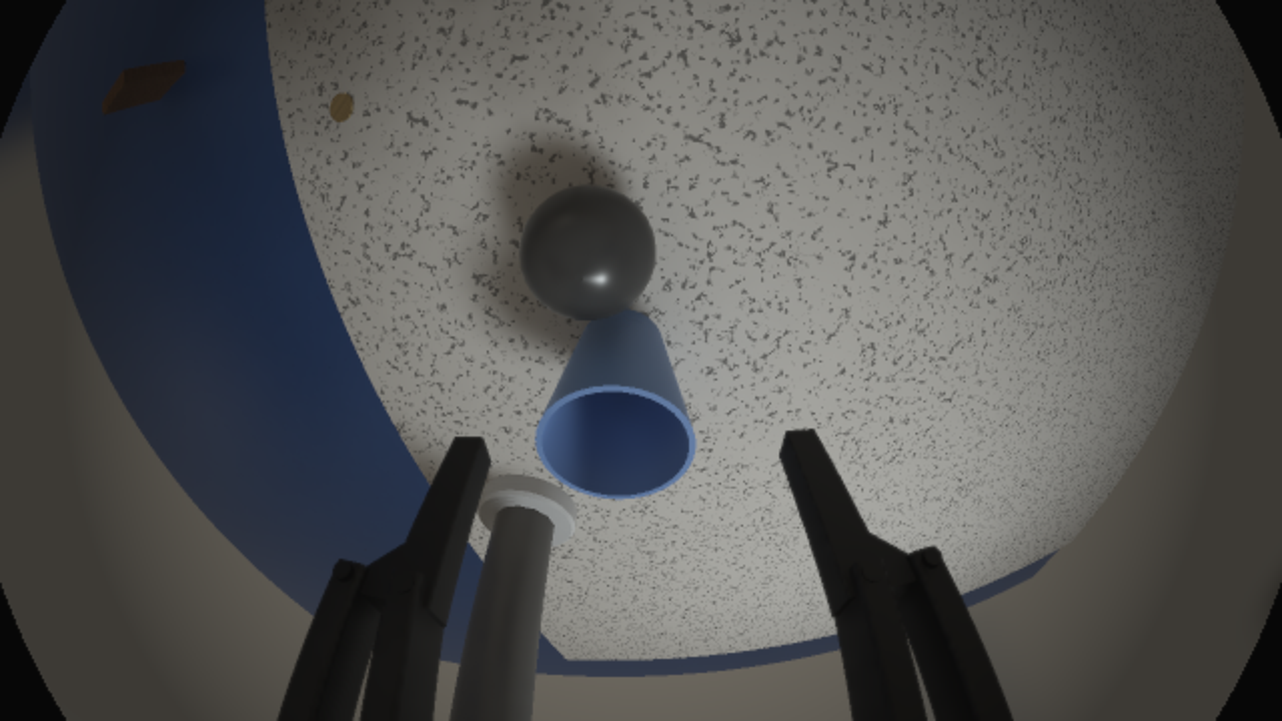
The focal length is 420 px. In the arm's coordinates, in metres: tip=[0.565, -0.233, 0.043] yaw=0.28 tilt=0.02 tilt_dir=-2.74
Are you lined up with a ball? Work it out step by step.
Ball: at (587, 253)
Where the gripper would land: (636, 287)
Error right in the image ≈ -0.020 m
Error up in the image ≈ 0.020 m
Image right, in the arm's axes = (cos(yaw), sin(yaw)) = (cos(0.28), sin(0.28)) = (0.961, 0.276)
Image up, in the arm's axes = (-sin(yaw), cos(yaw)) = (-0.276, 0.961)
Move = error right × image right + error up × image up = -0.020 × (0.961, 0.276) + 0.020 × (-0.276, 0.961) = (-0.025, 0.014) m
Target = tip + move = (0.565, -0.233) + (-0.025, 0.014) = (0.540, -0.219) m
Distance to move = √((-0.025)² + 0.014²) = 0.029 m
Lined up (within 0.02 m)? 0.029 ≥ 0.02, so no
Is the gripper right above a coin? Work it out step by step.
Coin: at (341, 107)
Where the gripper would land: (636, 287)
Error right in the image ≈ -0.175 m
Error up in the image ≈ 0.105 m
Image right, in the arm's axes = (cos(yaw), sin(yaw)) = (cos(0.28), sin(0.28)) = (0.961, 0.276)
Image up, in the arm's axes = (-sin(yaw), cos(yaw)) = (-0.276, 0.961)
Move = error right × image right + error up × image up = -0.175 × (0.961, 0.276) + 0.105 × (-0.276, 0.961) = (-0.197, 0.053) m
Target = tip + move = (0.565, -0.233) + (-0.197, 0.053) = (0.368, -0.180) m
Distance to move = √((-0.197)² + 0.053²) = 0.204 m
Lined up (within 0.02 m)? 0.204 ≥ 0.02, so no
